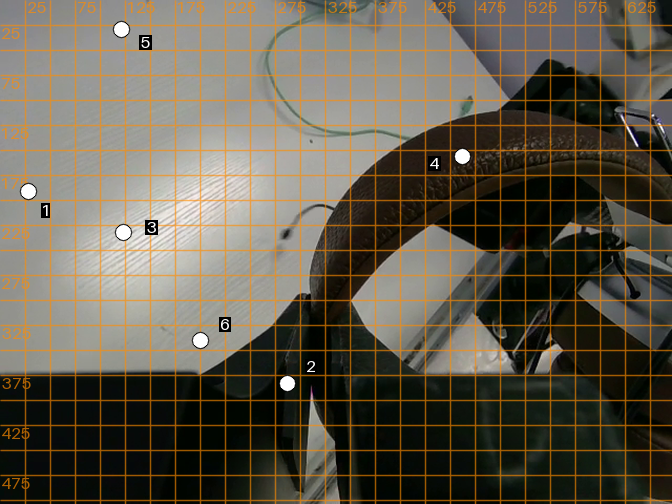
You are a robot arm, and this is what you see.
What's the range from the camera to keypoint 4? In this image, the depth of keypoint 4 is roughly 10.4 cm.
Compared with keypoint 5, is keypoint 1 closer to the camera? Yes
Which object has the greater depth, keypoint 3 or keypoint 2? Looking at keypoint 3 and keypoint 2, the one further back is keypoint 3.
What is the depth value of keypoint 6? Measured from the camera, keypoint 6 is 38.9 cm away.
